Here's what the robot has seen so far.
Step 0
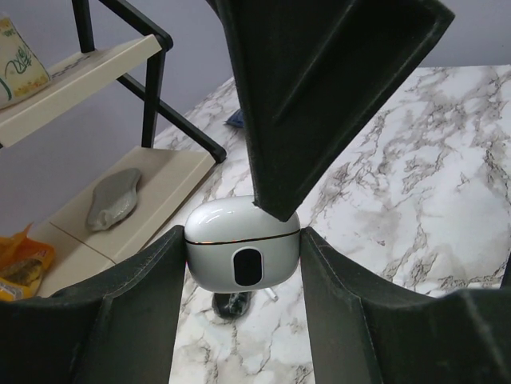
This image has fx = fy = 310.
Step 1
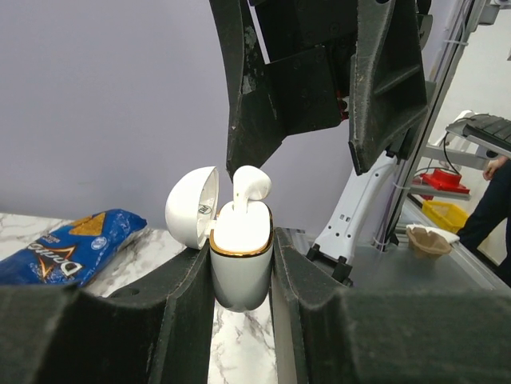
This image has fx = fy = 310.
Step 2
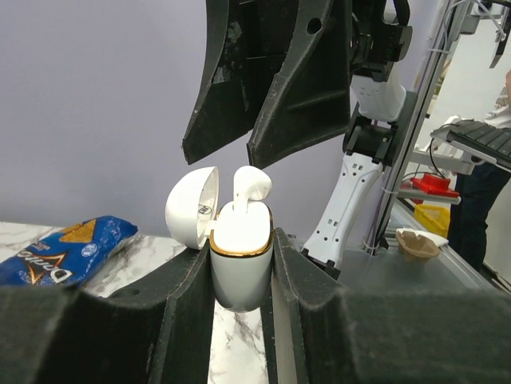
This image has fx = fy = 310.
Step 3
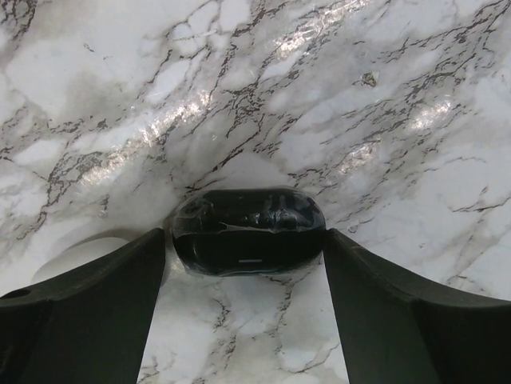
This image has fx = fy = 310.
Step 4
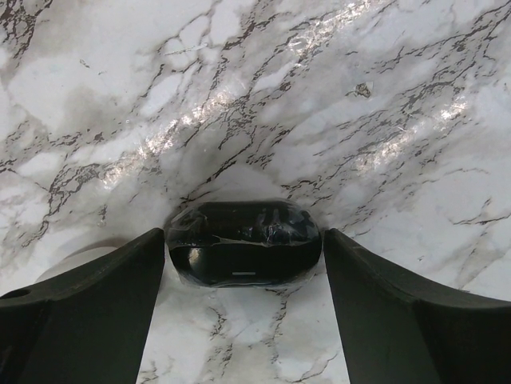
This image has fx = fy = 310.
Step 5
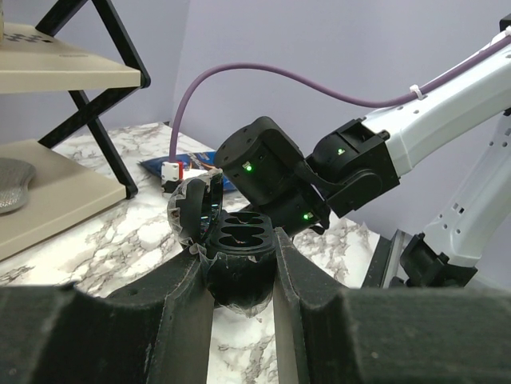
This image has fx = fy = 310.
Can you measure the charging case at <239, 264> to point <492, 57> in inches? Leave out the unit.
13.2
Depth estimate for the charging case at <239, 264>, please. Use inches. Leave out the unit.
4.0
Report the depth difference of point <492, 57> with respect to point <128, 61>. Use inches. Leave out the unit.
-7.3
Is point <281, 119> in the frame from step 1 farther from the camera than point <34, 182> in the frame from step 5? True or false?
False.
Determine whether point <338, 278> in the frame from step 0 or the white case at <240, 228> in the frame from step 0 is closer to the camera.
point <338, 278> in the frame from step 0
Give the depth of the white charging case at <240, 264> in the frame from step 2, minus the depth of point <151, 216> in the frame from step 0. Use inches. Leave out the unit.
-14.5
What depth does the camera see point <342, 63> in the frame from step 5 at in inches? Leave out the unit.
27.9
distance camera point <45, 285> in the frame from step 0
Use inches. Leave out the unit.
17.2
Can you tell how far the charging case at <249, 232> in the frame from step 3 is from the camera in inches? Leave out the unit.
5.0
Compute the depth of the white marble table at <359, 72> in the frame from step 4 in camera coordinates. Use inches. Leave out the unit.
5.1
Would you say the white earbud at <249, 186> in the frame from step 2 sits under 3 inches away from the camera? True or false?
False.
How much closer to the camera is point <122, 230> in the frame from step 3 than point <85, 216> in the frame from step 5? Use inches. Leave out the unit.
12.9
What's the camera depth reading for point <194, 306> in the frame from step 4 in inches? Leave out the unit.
6.6
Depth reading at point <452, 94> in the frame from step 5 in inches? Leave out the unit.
11.4
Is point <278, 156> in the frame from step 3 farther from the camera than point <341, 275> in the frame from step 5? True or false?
False.
